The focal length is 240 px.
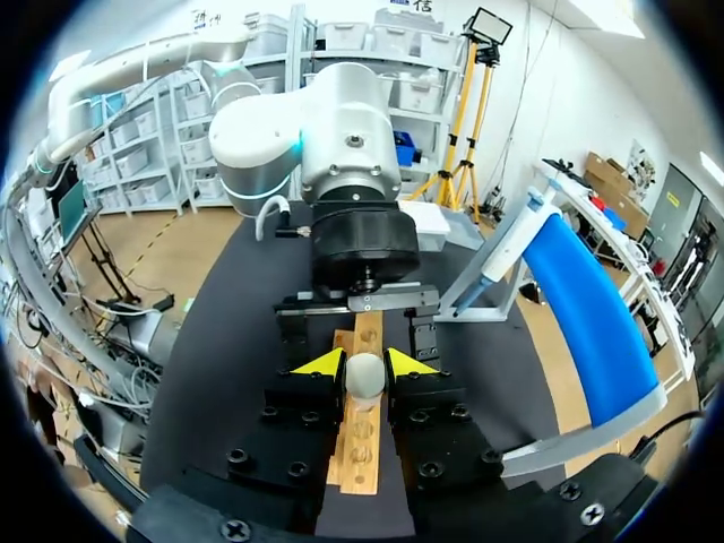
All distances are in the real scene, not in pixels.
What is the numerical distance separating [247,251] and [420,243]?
407 mm

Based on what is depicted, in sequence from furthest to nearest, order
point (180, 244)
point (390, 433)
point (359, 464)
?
point (180, 244) > point (390, 433) > point (359, 464)

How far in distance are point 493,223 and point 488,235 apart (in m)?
0.313

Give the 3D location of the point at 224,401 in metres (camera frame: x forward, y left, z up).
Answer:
(0.267, 0.213, -0.205)

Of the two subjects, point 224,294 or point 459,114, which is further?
point 459,114

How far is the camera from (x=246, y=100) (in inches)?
7.32

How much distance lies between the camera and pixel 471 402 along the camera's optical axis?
0.301 metres

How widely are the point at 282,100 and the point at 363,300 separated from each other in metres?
0.223

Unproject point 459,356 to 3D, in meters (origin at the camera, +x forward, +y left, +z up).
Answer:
(0.361, -0.158, -0.157)

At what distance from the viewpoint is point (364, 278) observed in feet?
0.468

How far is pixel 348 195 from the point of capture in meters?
0.187

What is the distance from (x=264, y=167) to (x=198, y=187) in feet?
7.765

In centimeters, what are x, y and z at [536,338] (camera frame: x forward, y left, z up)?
(123.7, -113.1, -49.7)

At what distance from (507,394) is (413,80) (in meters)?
1.668

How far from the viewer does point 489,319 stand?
413mm

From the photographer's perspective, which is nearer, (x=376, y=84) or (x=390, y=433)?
(x=376, y=84)

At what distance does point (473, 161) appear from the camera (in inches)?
82.76

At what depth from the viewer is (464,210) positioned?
2274 millimetres

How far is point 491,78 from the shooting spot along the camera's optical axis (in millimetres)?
1489

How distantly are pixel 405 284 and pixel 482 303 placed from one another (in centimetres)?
34.6

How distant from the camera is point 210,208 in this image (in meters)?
2.046

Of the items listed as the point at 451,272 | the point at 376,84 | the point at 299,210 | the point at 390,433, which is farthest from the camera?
the point at 299,210

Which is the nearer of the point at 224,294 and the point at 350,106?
the point at 350,106
